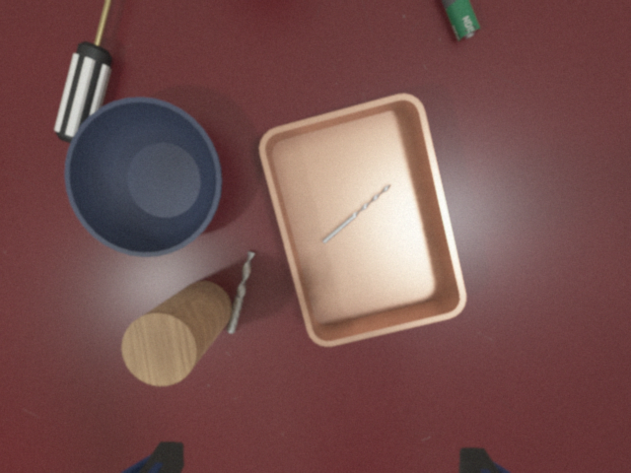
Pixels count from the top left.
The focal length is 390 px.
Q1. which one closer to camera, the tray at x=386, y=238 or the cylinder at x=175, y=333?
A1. cylinder

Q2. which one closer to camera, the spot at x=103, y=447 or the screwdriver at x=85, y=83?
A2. screwdriver at x=85, y=83

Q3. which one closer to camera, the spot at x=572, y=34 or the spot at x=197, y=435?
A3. spot at x=572, y=34

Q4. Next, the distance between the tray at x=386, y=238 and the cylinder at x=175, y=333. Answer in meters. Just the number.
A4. 0.149

